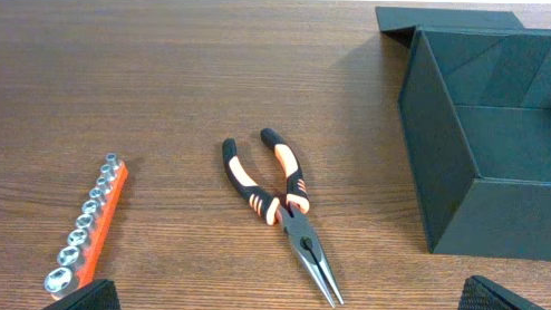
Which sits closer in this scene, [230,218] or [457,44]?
[230,218]

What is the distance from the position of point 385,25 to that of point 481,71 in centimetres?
20.1

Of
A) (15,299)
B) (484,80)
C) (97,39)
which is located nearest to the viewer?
(15,299)

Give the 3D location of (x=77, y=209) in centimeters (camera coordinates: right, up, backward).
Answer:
(-15.3, -4.2, -28.4)

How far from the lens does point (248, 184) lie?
0.903 feet

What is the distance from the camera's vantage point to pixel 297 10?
21.35 inches

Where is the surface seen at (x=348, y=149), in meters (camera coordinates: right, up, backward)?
(0.066, 0.004, -0.325)

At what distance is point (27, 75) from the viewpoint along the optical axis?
0.427 metres

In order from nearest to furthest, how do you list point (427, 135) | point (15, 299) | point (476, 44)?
point (15, 299), point (427, 135), point (476, 44)

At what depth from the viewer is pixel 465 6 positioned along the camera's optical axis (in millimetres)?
552

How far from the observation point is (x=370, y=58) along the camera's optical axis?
44.0 cm

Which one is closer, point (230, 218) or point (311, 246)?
point (311, 246)

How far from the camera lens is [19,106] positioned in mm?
383

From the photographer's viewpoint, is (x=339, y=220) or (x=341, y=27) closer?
(x=339, y=220)

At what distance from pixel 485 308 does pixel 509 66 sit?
32.3 centimetres

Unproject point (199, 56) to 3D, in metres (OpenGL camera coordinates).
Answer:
(-0.092, 0.120, -0.451)

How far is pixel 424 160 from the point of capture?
27.8cm

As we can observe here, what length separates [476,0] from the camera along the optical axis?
0.561m

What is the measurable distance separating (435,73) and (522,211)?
0.391 ft

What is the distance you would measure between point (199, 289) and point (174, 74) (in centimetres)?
26.8

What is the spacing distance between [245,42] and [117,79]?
6.35 inches

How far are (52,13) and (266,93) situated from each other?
379 millimetres

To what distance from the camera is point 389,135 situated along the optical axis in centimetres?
33.8
